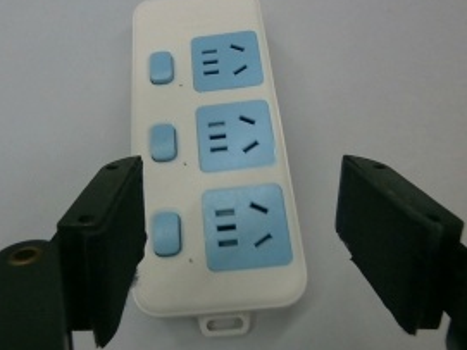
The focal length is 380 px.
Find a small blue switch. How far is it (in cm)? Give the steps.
Location: (164, 223)
Edge pixels: (166, 212), (166, 256)
Size in pixels = 256 − 212 = 44 px
Actual size ≈ 1.8 cm
Distance from the camera = focal length × actual size / size in pixels = 380 × 1.8 / 44 = 15.5 cm
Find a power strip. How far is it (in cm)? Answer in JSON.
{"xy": [223, 264], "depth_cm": 15.0}
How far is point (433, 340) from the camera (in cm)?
16.0
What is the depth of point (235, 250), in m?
0.15
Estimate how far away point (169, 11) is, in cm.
20.6
